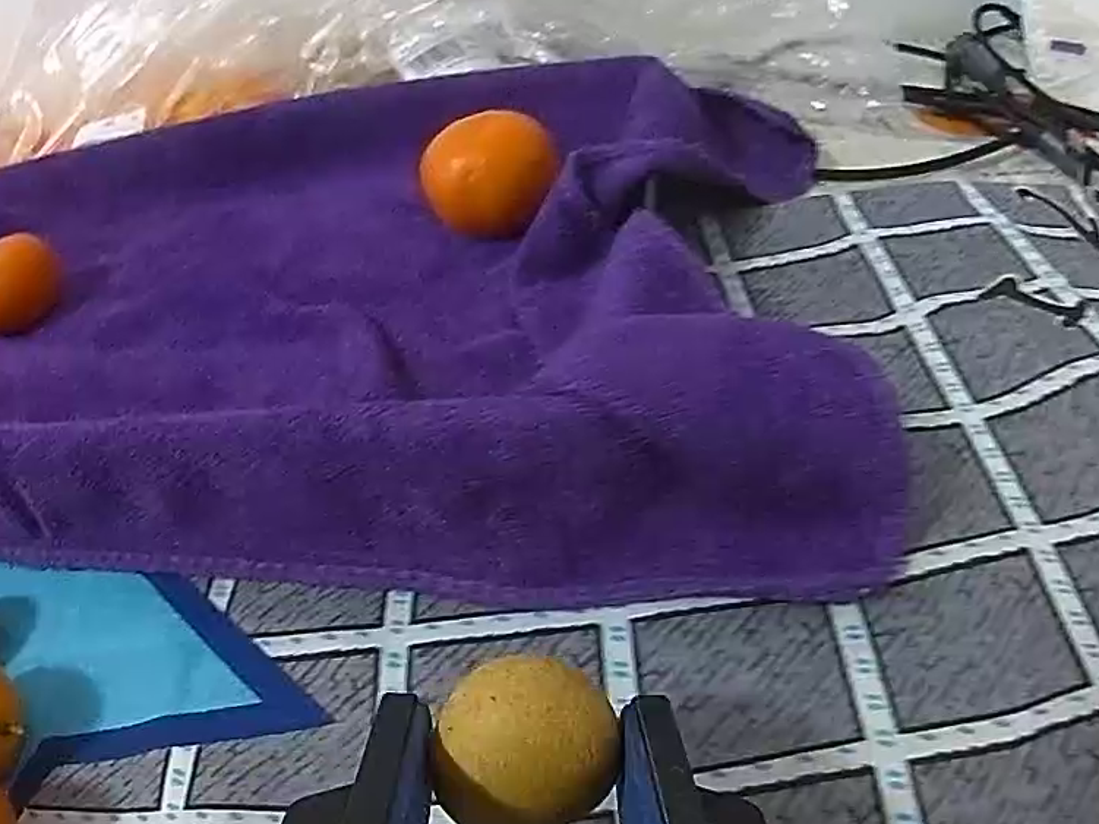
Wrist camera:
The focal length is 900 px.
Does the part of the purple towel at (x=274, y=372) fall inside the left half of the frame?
yes
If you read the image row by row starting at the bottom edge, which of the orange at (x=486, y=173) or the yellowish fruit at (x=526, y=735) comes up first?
the yellowish fruit
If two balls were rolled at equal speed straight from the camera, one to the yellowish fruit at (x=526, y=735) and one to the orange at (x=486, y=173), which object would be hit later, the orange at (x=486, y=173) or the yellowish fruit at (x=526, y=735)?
the orange
